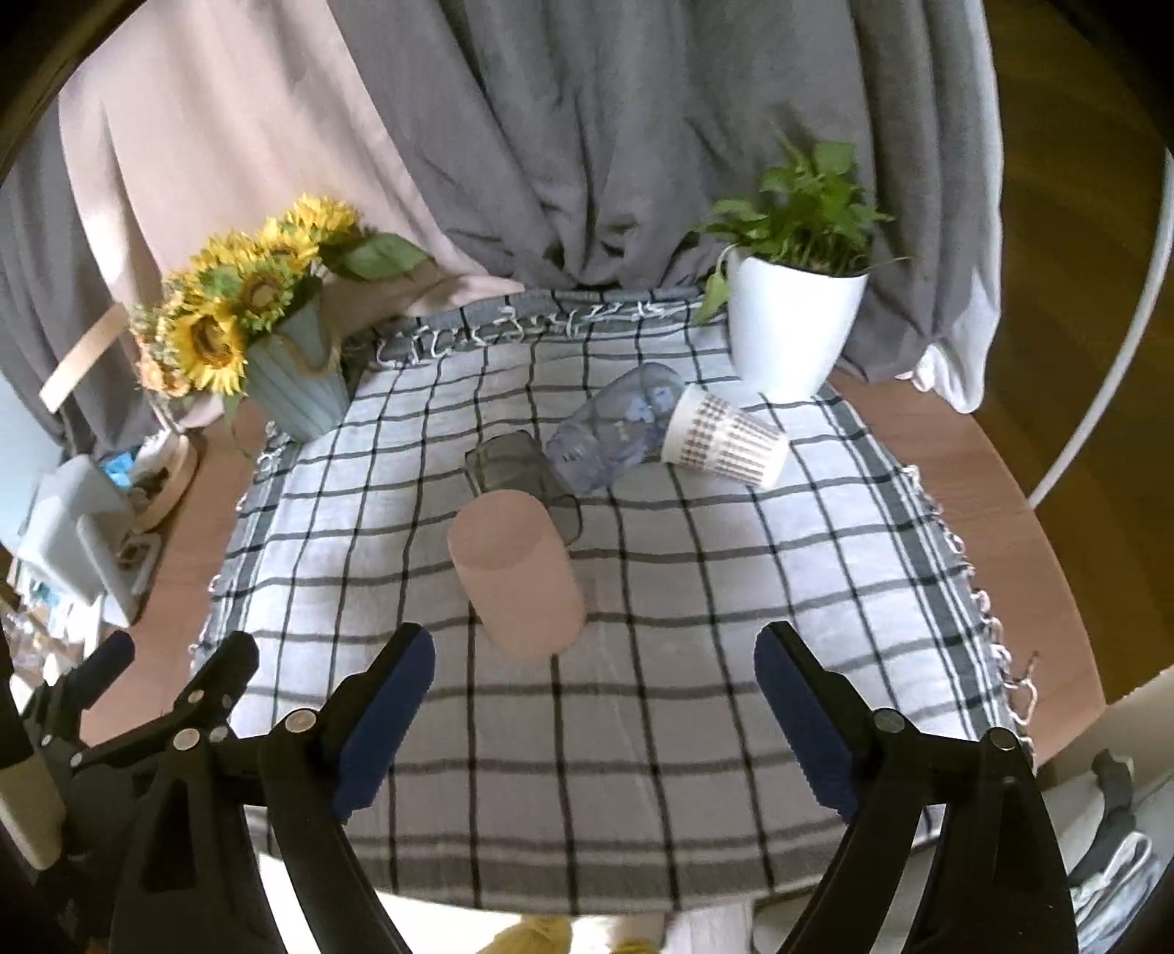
With sorted(objs, key=lambda o: -o.x), would the white plant pot at (792, 319) appear before or after a detection at the image's centre column?
[A] before
[B] after
Answer: [A] before
Does the white plant pot at (792, 319) appear somewhere other than right of the photo's centre?
[A] yes
[B] no
Answer: [B] no
